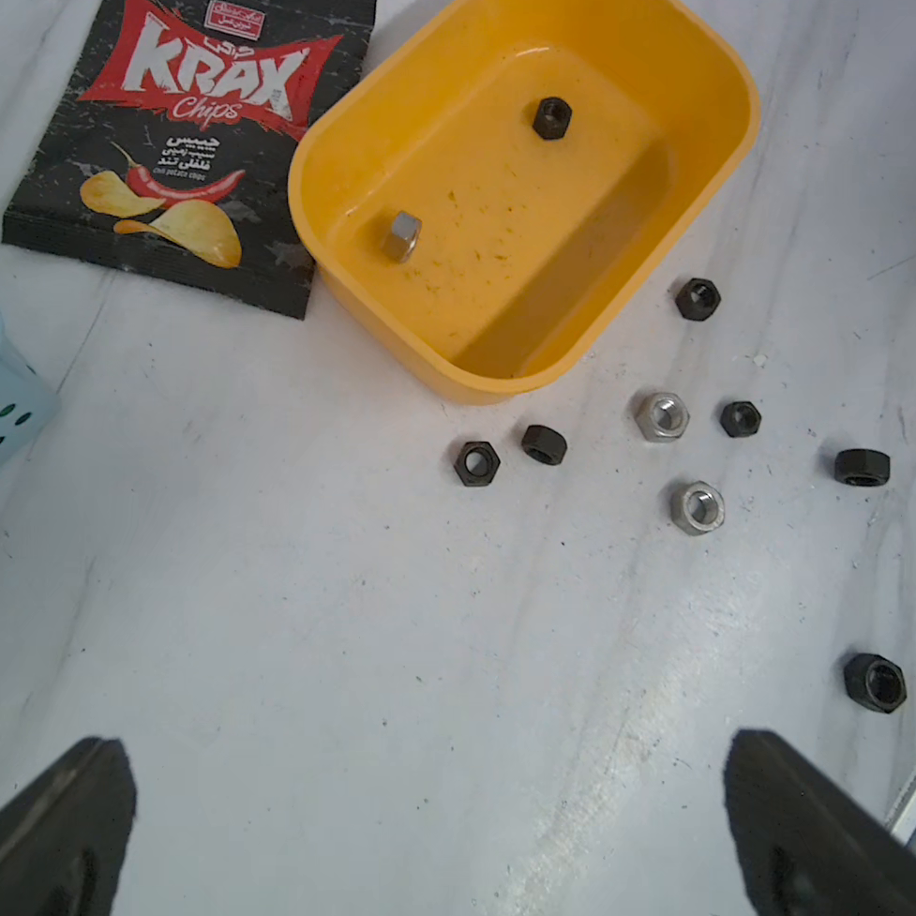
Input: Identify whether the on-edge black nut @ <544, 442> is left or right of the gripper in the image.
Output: Right.
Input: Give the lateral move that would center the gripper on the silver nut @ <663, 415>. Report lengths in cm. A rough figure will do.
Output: 14 centimeters to the right.
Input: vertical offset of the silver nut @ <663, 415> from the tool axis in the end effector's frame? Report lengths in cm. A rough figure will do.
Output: 8 centimeters down.
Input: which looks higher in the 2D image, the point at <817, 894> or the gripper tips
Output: The gripper tips.
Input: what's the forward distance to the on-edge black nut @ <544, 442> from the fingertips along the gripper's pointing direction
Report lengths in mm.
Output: 215 millimeters.
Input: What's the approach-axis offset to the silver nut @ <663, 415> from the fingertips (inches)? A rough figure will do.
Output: 10 inches.
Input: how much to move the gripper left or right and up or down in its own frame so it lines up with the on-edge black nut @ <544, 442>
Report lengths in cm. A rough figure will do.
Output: 7 centimeters to the right; 8 centimeters down.
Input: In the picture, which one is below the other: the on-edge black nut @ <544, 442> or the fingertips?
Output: The fingertips.
